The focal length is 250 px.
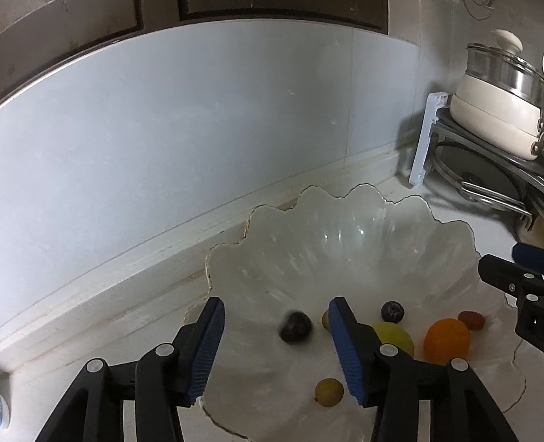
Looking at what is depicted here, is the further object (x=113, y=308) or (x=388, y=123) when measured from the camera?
(x=388, y=123)

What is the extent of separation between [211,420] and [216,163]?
0.21 meters

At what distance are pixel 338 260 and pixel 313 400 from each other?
0.14m

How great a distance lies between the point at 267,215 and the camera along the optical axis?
0.24 meters

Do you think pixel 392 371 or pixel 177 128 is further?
pixel 177 128

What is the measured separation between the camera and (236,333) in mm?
183

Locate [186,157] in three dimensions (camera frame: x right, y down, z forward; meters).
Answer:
(-0.077, -0.058, 0.212)

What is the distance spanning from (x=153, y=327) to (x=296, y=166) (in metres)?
0.24

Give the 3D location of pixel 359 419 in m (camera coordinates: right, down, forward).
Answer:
(0.068, 0.151, 0.138)

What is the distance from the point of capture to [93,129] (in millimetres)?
148

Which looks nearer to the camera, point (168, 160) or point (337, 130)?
point (168, 160)

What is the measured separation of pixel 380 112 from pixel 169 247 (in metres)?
0.34

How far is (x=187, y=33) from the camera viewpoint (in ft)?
0.49

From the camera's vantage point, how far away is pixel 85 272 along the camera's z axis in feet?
0.65

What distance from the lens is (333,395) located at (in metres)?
0.15

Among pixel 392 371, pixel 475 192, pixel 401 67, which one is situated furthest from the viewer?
pixel 401 67

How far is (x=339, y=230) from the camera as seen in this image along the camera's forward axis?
25.6 centimetres

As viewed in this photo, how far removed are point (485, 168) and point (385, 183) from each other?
0.24m

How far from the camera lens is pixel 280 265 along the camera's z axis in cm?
23.7

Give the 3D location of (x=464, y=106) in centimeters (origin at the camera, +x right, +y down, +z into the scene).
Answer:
(27.8, -17.4, 25.6)

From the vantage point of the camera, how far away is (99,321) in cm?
21.6

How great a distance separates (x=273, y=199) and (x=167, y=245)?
0.438 feet

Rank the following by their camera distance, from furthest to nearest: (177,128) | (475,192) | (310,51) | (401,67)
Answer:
(401,67), (475,192), (310,51), (177,128)
